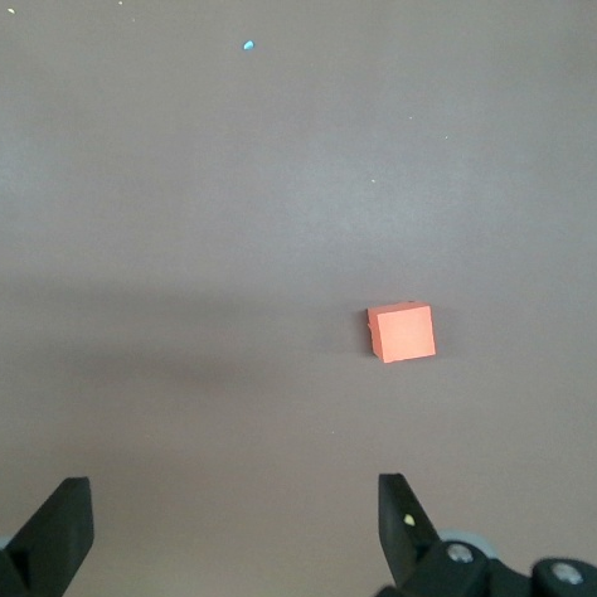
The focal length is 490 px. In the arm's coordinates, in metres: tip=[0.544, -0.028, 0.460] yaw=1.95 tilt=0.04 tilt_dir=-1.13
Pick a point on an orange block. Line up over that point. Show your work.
Orange block: at (401, 328)
Where the gripper would land: (272, 308)
Offset right in the picture ~ 0.150 m
Offset up in the picture ~ -0.017 m
Picture right, in the arm's axes = (cos(yaw), sin(yaw)) = (cos(1.95), sin(1.95)) = (-0.370, 0.929)
Picture up, in the arm's axes = (-sin(yaw), cos(yaw)) = (-0.929, -0.370)
Move = offset right * picture right + offset up * picture up = 0.150 * (-0.370, 0.929) + (-0.017) * (-0.929, -0.370) = (-0.040, 0.146) m
Goal = tip + move = (0.544, -0.028) + (-0.040, 0.146) = (0.504, 0.118) m
Distance to move = sqrt((-0.040)**2 + 0.146**2) = 0.151 m
Lined up before the move (within 0.02 m)? 0.151 >= 0.02, so no
